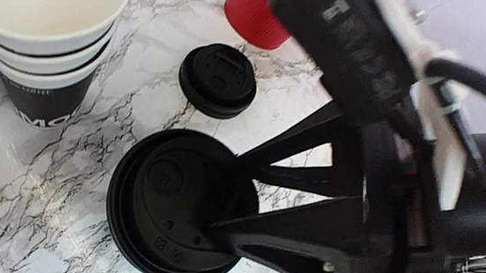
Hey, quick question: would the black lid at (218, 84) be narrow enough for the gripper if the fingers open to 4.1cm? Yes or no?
no
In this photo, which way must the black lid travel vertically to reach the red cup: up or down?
up
